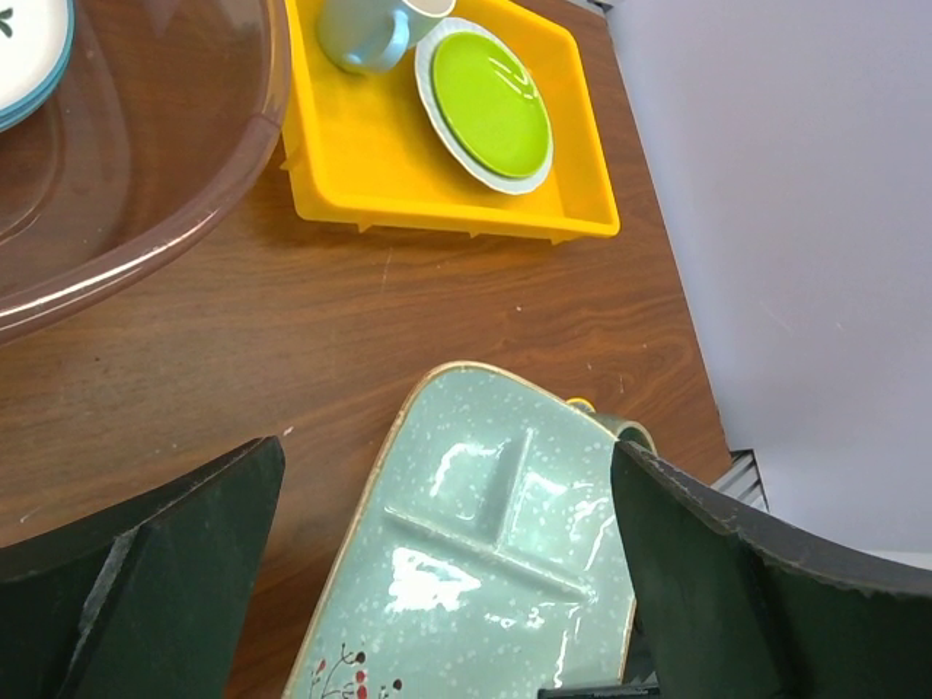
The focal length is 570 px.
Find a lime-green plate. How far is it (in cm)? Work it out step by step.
Location: (490, 102)
Opposite edges: (448, 36), (535, 173)
Span in pixels = √((535 − 448)² + (173 − 36)²) = 162 px
Real span ≈ 15.2 cm
Depth = focal length × real span / span in pixels = 570 × 15.2 / 162 = 53.5 cm
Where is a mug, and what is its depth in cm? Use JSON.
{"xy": [364, 35], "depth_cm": 44.0}
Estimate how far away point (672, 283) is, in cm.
82.2
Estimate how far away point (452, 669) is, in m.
0.221
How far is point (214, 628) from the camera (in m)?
0.108
